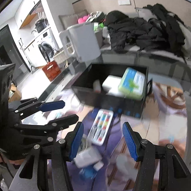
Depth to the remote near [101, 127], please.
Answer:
0.197m
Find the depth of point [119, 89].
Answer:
0.165m
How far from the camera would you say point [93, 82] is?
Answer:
0.289m
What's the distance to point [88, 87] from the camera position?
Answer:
0.273m
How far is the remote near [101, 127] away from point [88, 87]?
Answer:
0.127m
